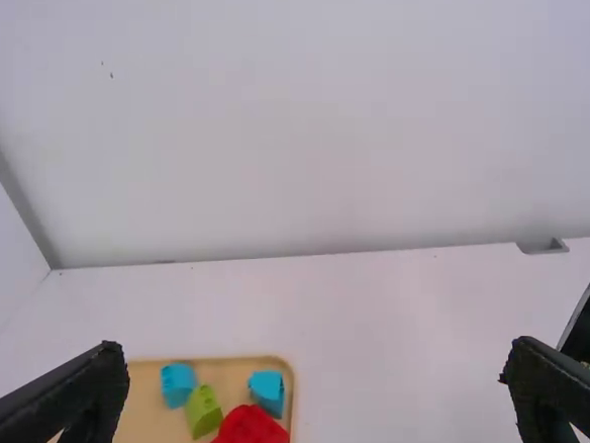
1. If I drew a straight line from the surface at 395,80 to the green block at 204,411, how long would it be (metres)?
0.424
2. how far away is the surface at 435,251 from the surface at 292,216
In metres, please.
0.219
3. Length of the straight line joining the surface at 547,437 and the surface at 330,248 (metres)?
0.544
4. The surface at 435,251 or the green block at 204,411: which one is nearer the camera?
green block at 204,411
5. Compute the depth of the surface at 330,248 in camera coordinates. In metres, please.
0.622
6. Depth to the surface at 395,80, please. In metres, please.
0.483
